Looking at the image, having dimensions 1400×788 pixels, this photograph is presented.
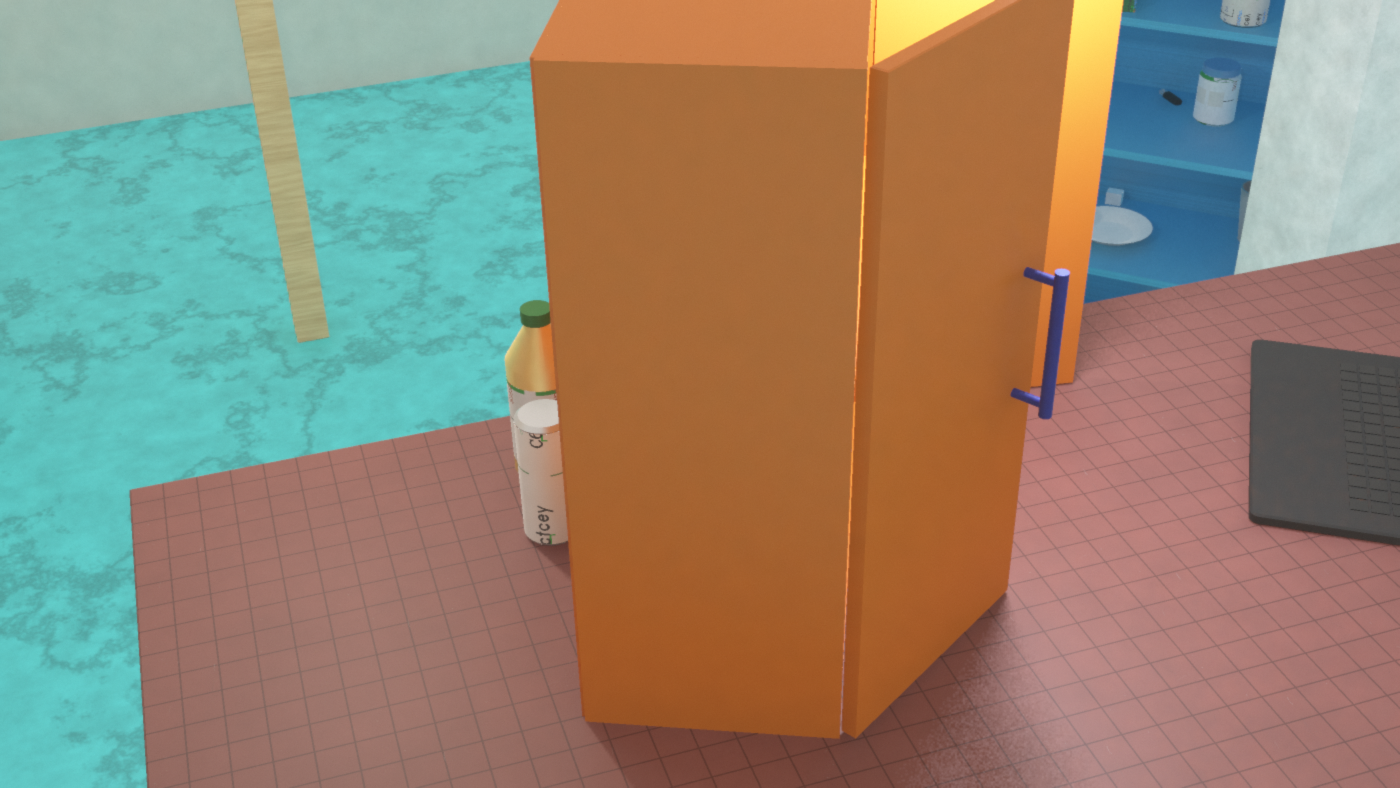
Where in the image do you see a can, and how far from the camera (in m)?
(541, 472), 1.461 m

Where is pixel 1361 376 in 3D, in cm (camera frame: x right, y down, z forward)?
(69.3, -1.8, 170.3)

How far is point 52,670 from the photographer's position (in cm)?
251.6

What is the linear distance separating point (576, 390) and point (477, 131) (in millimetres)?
3120

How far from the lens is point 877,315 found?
1.08 m

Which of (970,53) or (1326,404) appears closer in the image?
(970,53)

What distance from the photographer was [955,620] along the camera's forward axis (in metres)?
1.38

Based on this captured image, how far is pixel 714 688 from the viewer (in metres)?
1.29

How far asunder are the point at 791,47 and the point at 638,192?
0.440 ft

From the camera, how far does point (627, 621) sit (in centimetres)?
125.8

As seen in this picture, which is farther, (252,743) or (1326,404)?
(1326,404)

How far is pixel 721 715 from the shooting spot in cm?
130.2

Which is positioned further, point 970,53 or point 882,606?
point 882,606

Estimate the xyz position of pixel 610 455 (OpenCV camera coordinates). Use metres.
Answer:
(-0.064, 0.044, 1.171)

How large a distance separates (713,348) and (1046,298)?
0.65 metres

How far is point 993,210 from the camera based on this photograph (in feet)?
3.81

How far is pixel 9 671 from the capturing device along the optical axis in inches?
99.05

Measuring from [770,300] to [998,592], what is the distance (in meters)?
0.47
